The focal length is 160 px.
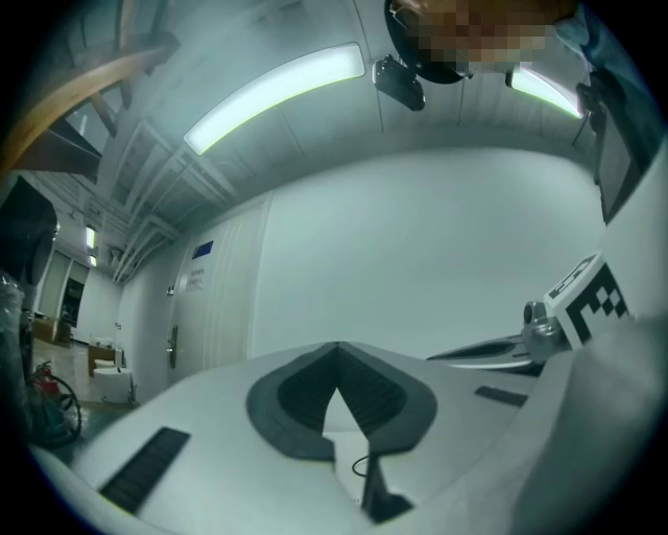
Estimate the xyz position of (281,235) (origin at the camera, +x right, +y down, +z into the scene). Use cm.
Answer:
(-28.2, -15.9, 78.9)

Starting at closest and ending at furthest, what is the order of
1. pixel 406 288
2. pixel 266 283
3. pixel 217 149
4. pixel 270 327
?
pixel 406 288, pixel 270 327, pixel 266 283, pixel 217 149

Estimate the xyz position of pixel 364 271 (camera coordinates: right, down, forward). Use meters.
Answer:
(0.112, 0.019, 0.595)

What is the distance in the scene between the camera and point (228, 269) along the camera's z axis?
0.82 m

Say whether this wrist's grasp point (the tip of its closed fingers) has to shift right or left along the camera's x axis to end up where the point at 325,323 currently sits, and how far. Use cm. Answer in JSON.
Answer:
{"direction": "left", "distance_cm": 4.6}

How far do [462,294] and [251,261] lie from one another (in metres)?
0.96

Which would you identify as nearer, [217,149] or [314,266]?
[314,266]

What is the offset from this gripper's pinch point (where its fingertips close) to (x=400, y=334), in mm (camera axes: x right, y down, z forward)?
(206, 175, 368)

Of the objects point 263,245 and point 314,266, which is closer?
point 314,266

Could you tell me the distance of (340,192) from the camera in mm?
789

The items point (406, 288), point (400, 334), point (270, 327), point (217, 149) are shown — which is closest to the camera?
point (400, 334)

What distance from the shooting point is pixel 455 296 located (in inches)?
18.45

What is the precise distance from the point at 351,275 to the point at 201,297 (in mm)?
937

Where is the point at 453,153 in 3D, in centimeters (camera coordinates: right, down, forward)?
(72.3, -69.5, 70.9)

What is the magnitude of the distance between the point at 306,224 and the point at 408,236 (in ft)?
1.58

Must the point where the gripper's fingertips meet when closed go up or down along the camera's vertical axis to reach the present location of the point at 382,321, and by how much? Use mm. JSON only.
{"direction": "down", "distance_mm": 135}

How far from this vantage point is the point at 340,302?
1.889 ft

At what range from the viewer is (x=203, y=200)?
1178 mm

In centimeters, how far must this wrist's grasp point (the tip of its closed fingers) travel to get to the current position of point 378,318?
45.0

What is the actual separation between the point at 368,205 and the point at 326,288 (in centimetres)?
43.4

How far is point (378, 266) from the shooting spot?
1.923 ft

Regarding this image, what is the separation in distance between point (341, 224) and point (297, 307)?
41.3 cm

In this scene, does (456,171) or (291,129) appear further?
(291,129)

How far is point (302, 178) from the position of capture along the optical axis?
3.085 feet

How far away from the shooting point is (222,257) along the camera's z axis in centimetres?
87.3

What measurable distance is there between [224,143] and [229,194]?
420 millimetres

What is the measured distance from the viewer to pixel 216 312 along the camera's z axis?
2.396ft
